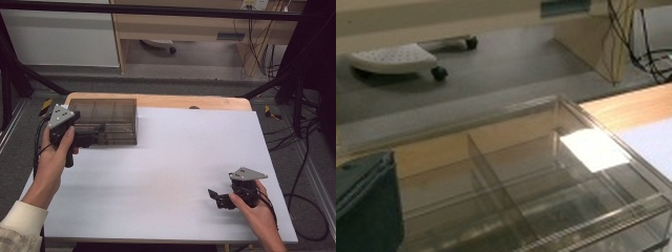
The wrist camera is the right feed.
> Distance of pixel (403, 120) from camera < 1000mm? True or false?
false
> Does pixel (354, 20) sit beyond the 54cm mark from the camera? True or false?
true
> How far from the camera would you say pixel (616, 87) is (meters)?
Roughly 1.710m from the viewpoint.
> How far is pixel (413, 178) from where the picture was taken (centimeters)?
I'd say 28.2cm.
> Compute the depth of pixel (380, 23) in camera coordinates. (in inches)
It's 51.9in away.
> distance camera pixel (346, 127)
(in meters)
Looks like 1.527m.
